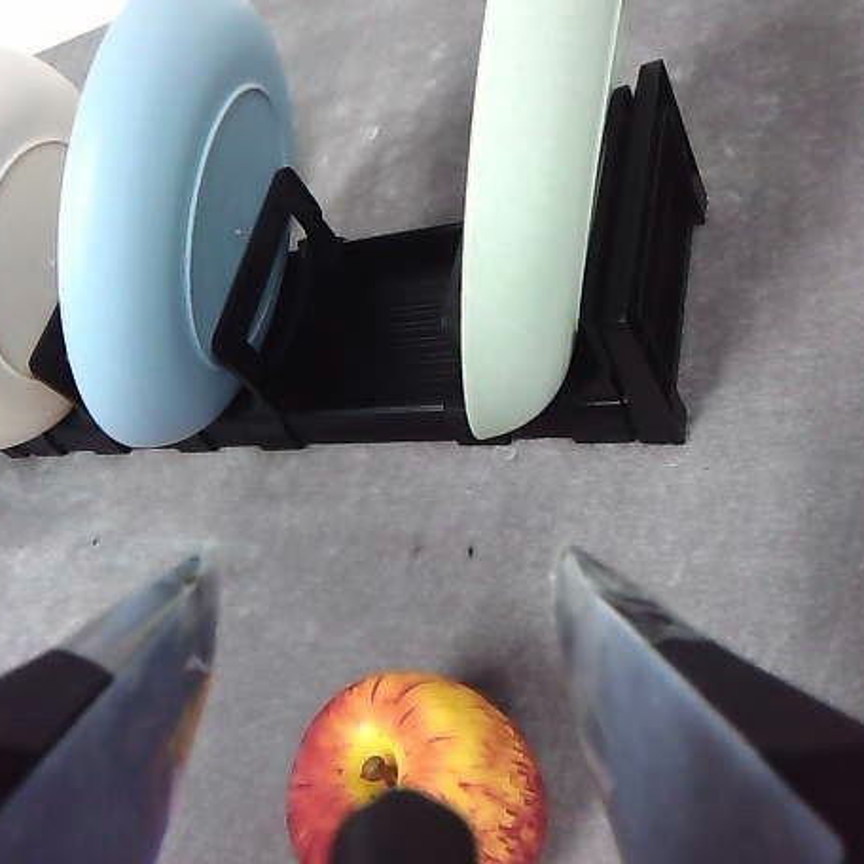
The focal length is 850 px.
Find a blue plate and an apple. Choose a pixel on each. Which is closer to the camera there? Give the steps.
Blue plate: at (179, 143), depth: about 29.3 cm
Apple: at (402, 730), depth: about 24.5 cm
Comparison: 24.5 < 29.3
Closer to the camera: apple
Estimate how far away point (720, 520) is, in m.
0.297
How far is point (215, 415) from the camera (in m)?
0.391
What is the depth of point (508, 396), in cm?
25.6
